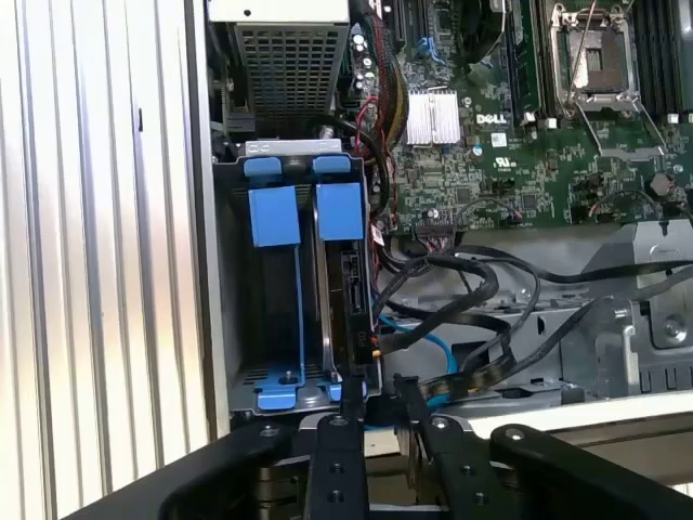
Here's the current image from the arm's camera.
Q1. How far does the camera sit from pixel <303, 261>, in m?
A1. ~0.221 m

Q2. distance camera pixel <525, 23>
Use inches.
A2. ~13.3 in

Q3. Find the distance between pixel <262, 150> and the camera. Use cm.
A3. ~19.4 cm

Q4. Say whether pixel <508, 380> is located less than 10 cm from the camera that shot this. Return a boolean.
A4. false

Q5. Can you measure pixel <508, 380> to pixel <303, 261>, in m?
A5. ~0.145 m

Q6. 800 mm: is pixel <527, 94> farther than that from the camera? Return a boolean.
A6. false

